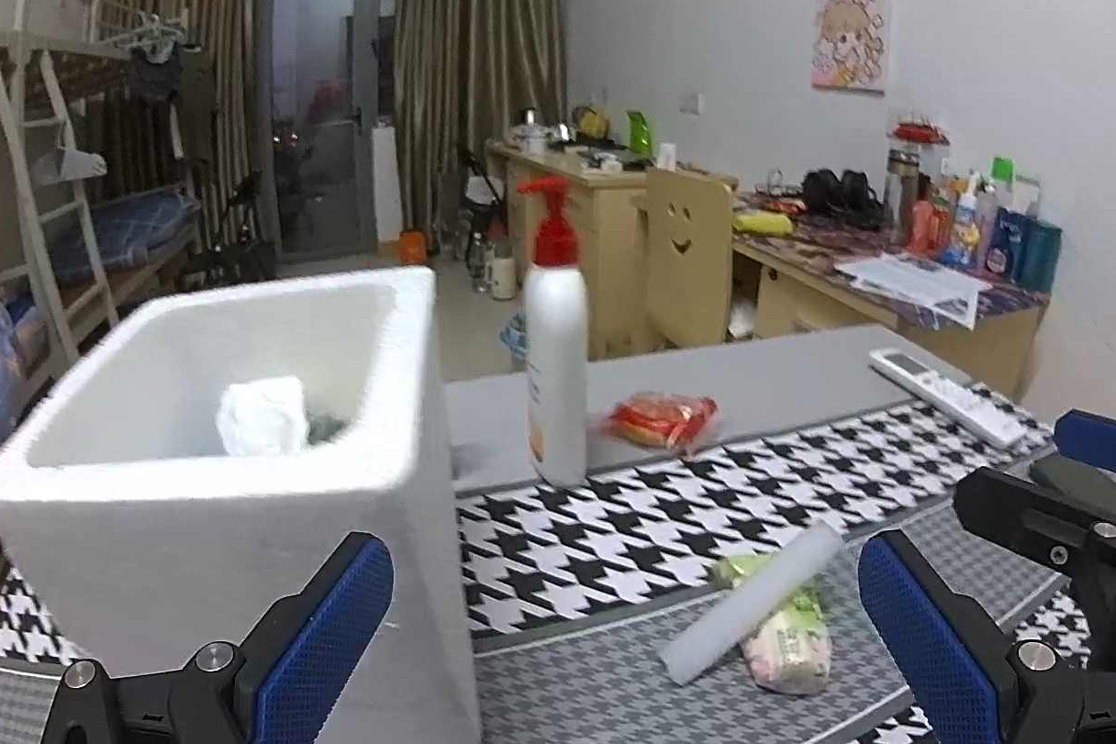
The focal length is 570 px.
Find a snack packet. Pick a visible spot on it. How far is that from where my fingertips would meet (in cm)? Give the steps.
Where the fingertips would meet: at (623, 518), depth ≈ 13.1 cm
Snack packet: at (652, 421), depth ≈ 41.5 cm
Ahead = object depth - fingertip depth = 41.5 - 13.1 = 28.4 cm
Right of the fingertips ≈ 2.1 cm
Down from the fingertips ≈ 0.2 cm
Distance = √(ahead² + right² + down²) = √(28.4² + 2.1² + 0.2²) = 28.5 cm
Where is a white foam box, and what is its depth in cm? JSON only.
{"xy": [152, 541], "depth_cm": 10.9}
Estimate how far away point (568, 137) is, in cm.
274.3
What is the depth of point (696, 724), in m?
0.219
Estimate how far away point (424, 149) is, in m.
3.248
